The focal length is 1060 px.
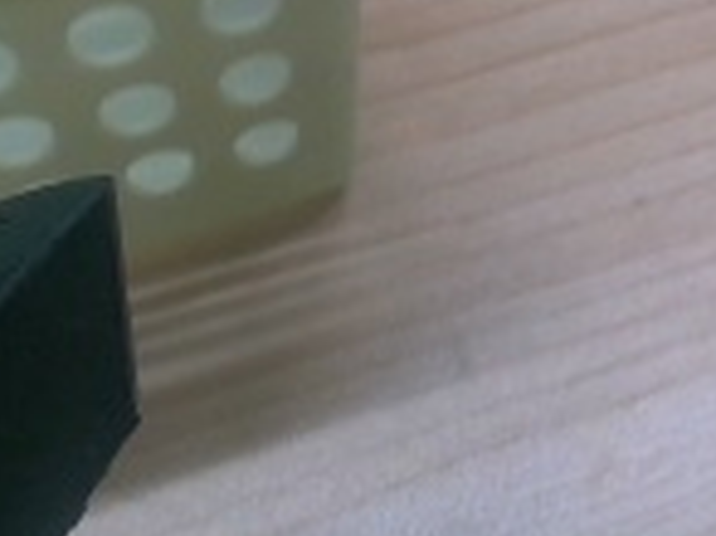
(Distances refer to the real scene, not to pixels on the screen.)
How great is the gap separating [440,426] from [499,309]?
0.021m

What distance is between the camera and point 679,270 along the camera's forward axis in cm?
16.6

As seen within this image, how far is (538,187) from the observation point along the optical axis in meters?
0.174

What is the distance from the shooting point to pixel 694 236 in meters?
0.169

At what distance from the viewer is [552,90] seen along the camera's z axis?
0.184 meters

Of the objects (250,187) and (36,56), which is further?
(250,187)

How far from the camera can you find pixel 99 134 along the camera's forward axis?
0.453 feet

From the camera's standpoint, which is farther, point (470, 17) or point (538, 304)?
point (470, 17)

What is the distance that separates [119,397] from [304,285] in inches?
2.91

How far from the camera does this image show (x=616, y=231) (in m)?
0.170

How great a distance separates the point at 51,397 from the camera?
84mm

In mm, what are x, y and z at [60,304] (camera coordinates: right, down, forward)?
(-23, 3, 85)

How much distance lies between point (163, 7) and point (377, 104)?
68 mm

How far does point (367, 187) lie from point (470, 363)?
3.5 centimetres

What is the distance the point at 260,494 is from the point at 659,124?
0.297 feet

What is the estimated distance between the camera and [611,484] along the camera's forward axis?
0.151m

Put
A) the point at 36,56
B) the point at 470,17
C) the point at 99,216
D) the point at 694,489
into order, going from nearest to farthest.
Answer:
the point at 99,216
the point at 36,56
the point at 694,489
the point at 470,17

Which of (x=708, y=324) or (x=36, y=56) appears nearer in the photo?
(x=36, y=56)

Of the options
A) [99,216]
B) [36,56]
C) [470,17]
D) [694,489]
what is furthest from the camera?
[470,17]

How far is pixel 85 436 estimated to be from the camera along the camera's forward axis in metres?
0.089

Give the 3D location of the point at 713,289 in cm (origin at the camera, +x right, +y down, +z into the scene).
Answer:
(5.7, 0.4, 16.4)

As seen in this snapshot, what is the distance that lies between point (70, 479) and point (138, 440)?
72 millimetres

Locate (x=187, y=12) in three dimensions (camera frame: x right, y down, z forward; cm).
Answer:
(-1.9, -2.9, 12.2)
